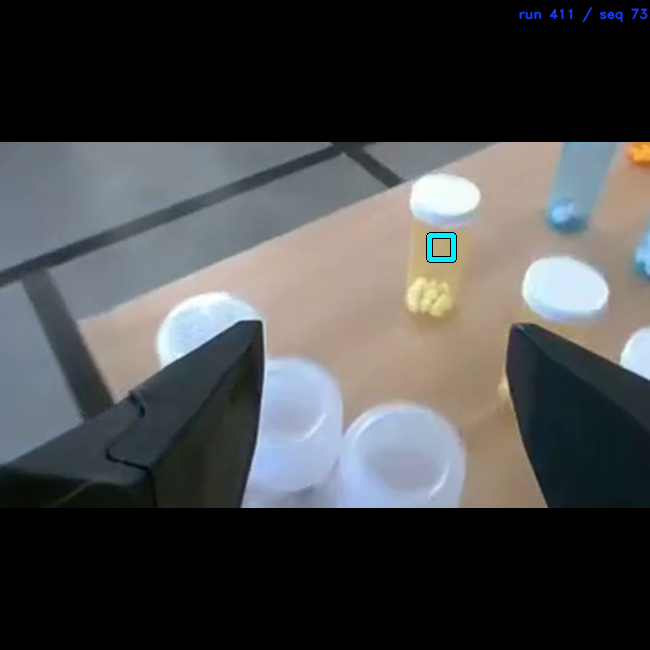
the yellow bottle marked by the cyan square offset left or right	right 28 millimetres
